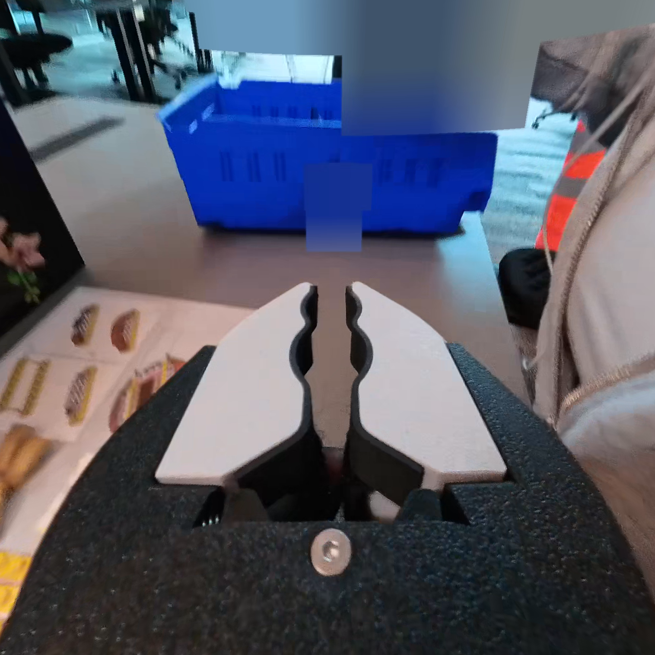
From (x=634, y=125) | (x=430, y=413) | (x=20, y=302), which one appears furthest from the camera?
(x=20, y=302)

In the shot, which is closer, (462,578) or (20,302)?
(462,578)

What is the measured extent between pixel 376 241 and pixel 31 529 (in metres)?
0.328

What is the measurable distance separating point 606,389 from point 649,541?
2.31 inches

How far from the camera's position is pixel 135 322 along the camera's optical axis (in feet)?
0.866

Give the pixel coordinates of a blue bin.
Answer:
(321, 165)

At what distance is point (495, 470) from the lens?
65 mm

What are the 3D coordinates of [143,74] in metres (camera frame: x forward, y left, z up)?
(2.727, 1.483, 2.059)

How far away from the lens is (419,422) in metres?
0.074

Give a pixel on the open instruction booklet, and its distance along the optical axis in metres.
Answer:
(52, 389), 0.221 metres

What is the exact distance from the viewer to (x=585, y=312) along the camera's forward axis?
194 mm

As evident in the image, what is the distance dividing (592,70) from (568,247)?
17.1 centimetres

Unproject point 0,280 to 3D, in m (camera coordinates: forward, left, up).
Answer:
(0.237, 0.220, 0.033)

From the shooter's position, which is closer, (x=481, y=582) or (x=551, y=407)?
(x=481, y=582)

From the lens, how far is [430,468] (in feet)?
0.215

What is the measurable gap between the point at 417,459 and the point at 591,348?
17.5cm

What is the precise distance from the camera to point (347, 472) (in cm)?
19.4

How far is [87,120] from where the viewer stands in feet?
1.873

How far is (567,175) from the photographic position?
42.91 inches
